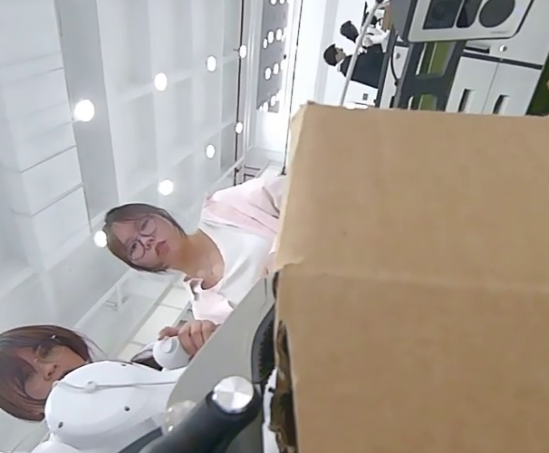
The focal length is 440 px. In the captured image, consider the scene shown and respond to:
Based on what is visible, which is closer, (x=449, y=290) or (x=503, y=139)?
(x=449, y=290)

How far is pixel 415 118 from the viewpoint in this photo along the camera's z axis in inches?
4.77

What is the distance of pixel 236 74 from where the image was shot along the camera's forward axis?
729.1 cm

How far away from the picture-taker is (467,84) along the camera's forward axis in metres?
1.583

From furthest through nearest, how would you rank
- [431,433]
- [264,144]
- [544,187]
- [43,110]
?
[264,144]
[43,110]
[544,187]
[431,433]

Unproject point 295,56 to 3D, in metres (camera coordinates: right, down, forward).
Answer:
(0.292, -2.595, 6.909)

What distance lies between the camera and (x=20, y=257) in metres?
4.448

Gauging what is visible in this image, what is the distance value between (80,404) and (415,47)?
483mm

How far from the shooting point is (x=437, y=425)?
56 mm

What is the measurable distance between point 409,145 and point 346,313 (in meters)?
0.058

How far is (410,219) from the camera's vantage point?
3.20 inches

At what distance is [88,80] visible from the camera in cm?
480.3

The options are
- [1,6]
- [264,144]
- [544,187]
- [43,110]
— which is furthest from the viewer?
[264,144]

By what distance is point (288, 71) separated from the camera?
277.07 inches

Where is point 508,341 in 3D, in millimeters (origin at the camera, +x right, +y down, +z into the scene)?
(35, 17, 61)

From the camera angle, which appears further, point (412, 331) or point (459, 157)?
point (459, 157)

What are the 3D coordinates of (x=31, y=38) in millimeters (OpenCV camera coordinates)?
(-2205, -1688, 4122)

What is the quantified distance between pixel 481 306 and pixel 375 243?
0.068 feet

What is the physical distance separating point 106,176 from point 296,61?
3484 millimetres

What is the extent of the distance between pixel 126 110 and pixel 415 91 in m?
5.455

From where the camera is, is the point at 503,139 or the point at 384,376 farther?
the point at 503,139

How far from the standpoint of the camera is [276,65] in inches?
279.36

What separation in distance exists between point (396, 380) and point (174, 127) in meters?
6.483
